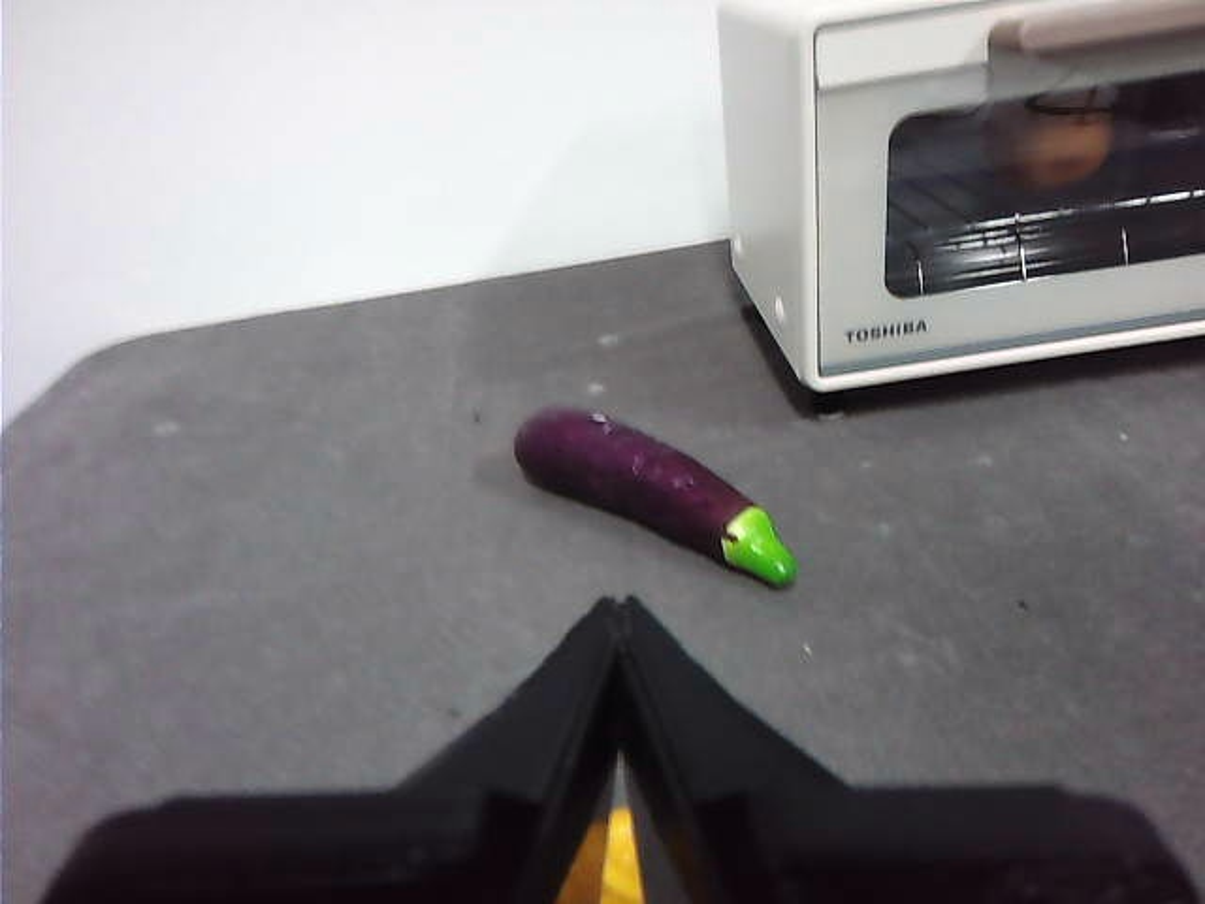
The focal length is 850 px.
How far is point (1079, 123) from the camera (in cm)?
38.4
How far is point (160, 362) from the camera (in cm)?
68.2
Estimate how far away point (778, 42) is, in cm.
39.4
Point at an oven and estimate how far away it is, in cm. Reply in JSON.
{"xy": [774, 187], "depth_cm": 44.8}
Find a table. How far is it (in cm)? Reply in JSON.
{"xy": [283, 507], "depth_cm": 46.0}
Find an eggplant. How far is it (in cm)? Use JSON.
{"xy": [650, 488], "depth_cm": 37.9}
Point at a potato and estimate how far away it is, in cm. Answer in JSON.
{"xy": [1064, 142], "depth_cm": 38.8}
